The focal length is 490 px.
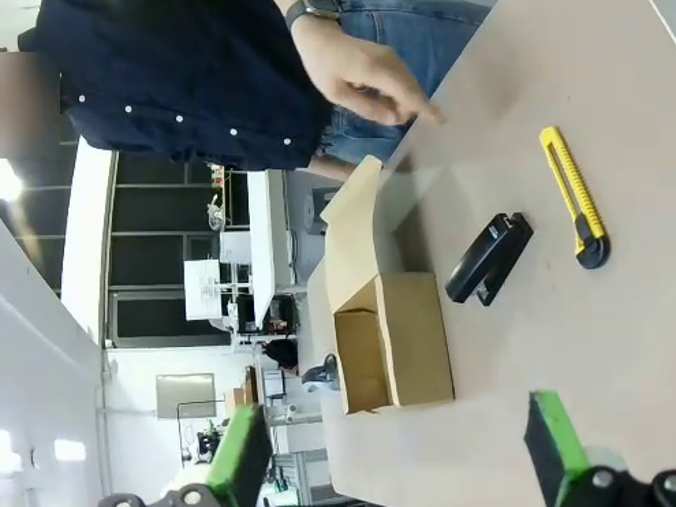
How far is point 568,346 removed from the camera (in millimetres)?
427

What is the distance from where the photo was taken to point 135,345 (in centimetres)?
623.3

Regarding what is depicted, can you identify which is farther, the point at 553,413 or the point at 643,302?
the point at 643,302

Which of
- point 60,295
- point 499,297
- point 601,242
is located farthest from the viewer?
point 60,295

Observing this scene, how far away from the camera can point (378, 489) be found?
89.9 centimetres

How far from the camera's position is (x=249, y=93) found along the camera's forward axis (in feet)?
2.521

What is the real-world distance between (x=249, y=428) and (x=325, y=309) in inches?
44.12

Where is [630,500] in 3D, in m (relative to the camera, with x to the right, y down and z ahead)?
(0.062, 0.053, 0.084)

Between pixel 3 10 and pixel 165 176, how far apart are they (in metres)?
4.242

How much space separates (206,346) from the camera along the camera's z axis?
6.469 m

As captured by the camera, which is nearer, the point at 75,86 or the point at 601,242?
the point at 601,242

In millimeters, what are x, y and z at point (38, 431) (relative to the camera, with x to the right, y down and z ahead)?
(-2471, 1413, 3343)

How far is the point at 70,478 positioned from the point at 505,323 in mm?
4886

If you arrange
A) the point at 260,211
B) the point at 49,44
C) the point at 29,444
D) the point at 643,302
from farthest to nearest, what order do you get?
the point at 29,444, the point at 260,211, the point at 49,44, the point at 643,302

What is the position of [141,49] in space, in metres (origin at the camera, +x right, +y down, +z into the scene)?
(-0.304, -0.311, 0.674)

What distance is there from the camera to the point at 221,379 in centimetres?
633.2

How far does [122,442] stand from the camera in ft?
18.523

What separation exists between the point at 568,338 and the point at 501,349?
0.115 metres

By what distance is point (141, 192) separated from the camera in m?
7.175

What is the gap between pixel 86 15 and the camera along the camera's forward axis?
0.628 meters

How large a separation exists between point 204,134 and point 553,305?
24.24 inches

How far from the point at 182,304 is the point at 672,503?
695.4 cm

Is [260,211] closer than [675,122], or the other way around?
[675,122]
